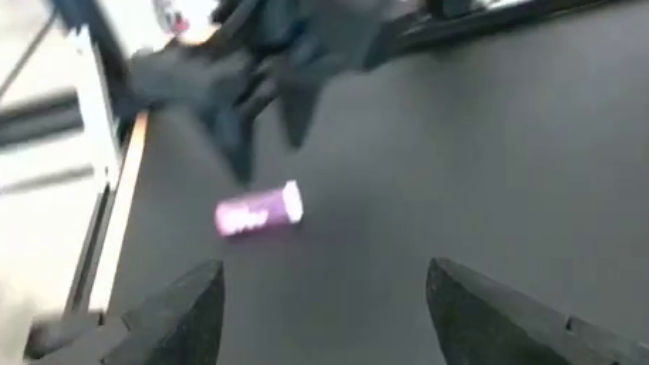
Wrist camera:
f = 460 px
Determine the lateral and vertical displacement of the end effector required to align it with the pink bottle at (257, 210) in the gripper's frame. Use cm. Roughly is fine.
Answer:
left 3, down 8
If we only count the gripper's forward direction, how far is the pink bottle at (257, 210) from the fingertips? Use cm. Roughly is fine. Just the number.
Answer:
23
